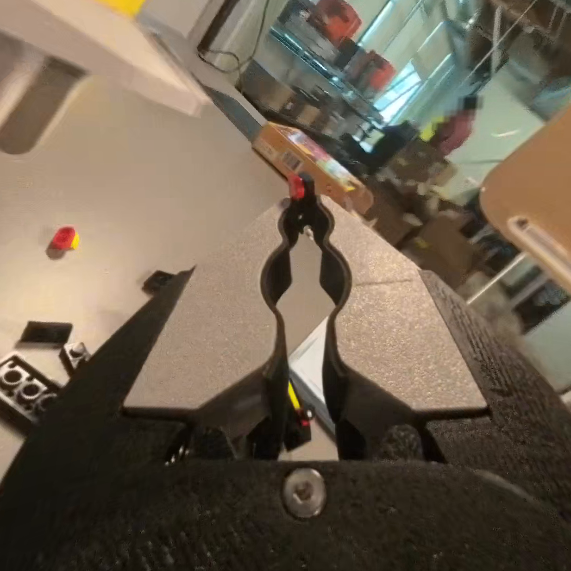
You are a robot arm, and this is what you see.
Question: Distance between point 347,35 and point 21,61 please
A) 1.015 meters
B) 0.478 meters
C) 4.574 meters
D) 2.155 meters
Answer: C)

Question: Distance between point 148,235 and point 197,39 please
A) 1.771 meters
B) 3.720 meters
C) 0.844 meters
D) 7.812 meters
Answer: B)

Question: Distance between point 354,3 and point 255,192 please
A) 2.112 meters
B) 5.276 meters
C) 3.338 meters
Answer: B)

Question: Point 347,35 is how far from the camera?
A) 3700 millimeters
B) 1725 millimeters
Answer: A)

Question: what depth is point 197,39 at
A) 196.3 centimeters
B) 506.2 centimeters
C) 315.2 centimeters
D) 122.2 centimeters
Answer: C)

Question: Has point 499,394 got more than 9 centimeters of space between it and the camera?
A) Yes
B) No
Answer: B)

